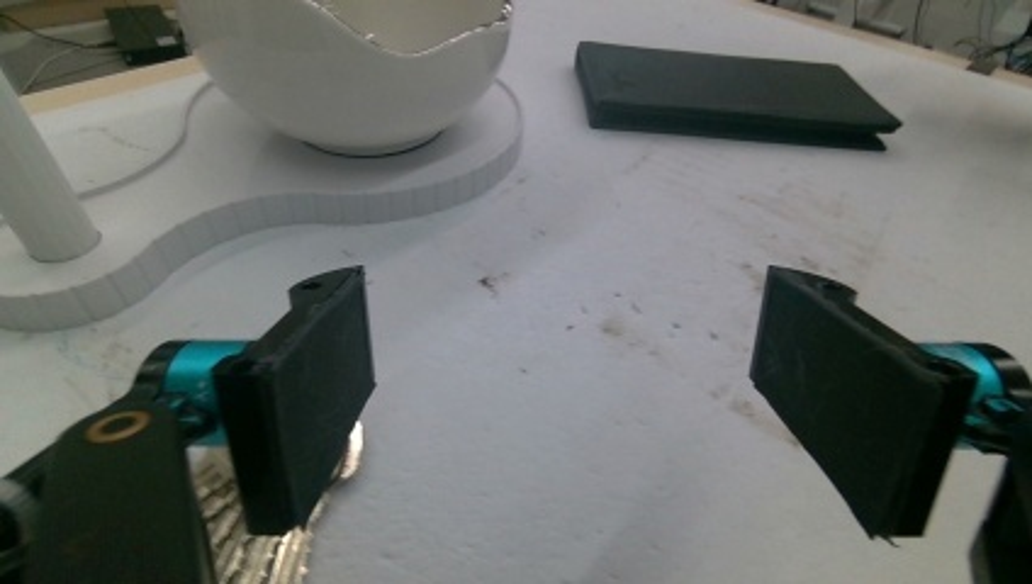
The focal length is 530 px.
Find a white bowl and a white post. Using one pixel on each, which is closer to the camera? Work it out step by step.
White bowl: pixel (354, 74), depth: about 18.7 cm
White post: pixel (37, 183), depth: about 16.2 cm
Compare the depths: 16.2 < 18.7
Closer to the camera: white post
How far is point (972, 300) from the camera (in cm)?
22.9
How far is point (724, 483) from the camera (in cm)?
15.0
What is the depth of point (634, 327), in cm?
19.5
